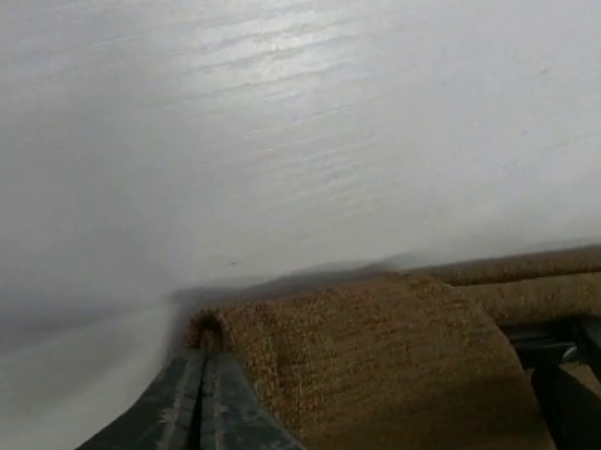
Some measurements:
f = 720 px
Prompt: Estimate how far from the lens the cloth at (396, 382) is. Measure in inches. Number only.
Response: 7.1

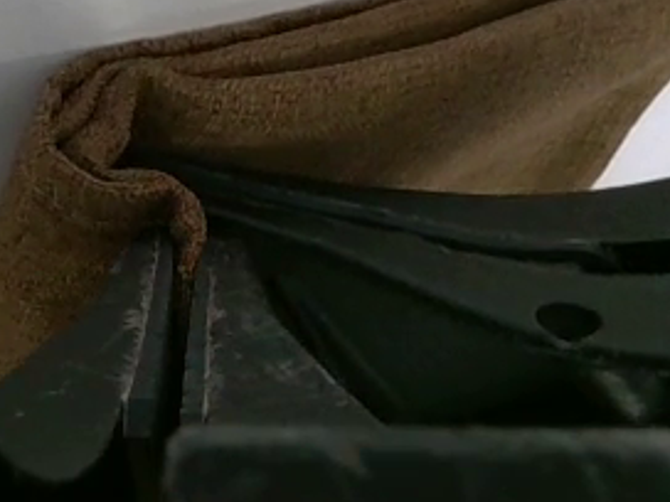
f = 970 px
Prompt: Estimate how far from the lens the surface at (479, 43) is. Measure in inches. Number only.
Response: 7.3

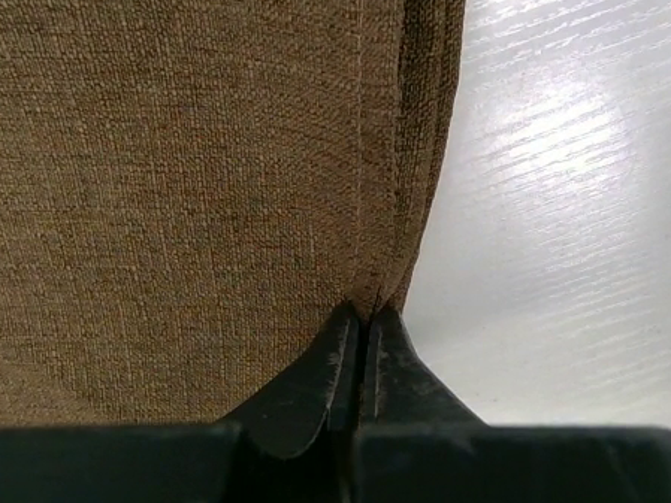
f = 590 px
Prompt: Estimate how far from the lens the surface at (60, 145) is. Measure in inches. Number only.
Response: 5.2

